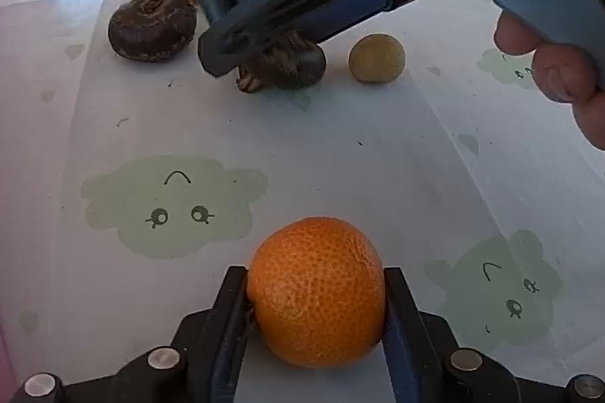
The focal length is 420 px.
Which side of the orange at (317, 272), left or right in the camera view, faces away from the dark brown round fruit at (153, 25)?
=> right
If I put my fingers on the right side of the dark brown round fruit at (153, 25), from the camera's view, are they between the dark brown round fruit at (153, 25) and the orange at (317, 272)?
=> yes
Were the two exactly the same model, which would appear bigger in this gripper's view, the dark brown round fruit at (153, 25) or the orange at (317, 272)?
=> the orange
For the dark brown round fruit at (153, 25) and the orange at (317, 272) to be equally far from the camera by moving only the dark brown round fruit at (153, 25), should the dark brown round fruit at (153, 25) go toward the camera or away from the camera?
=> toward the camera
